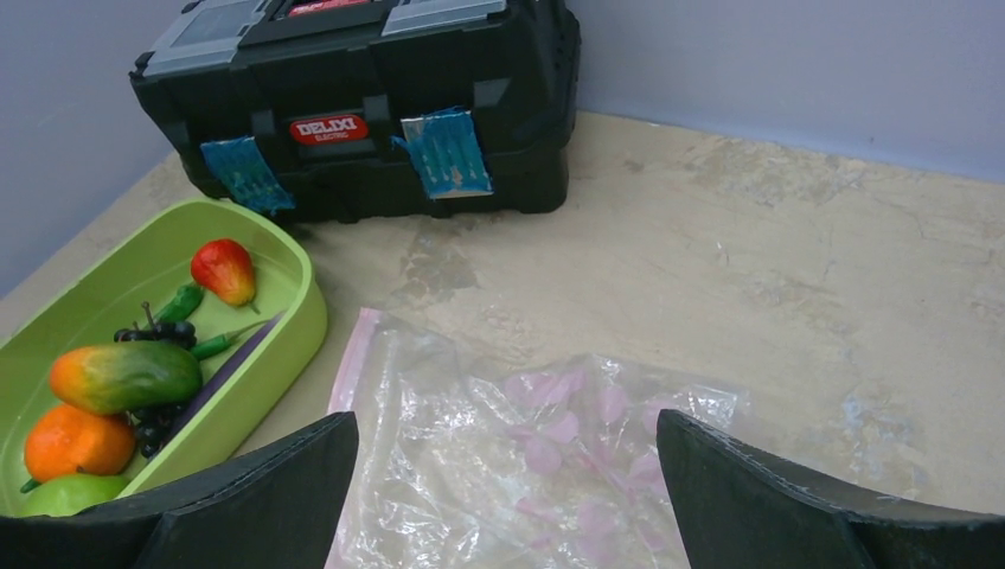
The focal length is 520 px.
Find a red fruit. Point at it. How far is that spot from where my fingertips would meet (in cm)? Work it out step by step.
Where the fingertips would meet: at (503, 418), depth ~ 14.6 cm
Red fruit: at (221, 261), depth ~ 54.6 cm
Ahead = object depth - fingertip depth = 54.6 - 14.6 = 40.0 cm
Right of the fingertips ~ -30.8 cm
Down from the fingertips ~ -6.8 cm
Total distance = sqrt(ahead**2 + right**2 + down**2) = sqrt(40.0**2 + (-30.8)**2 + (-6.8)**2) = 50.9 cm
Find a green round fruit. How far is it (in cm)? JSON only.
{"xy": [68, 494], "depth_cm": 39.6}
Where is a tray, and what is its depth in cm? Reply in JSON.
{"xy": [141, 273], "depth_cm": 57.3}
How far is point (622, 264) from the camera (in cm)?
48.3
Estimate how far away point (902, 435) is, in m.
0.348
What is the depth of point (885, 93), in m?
0.448
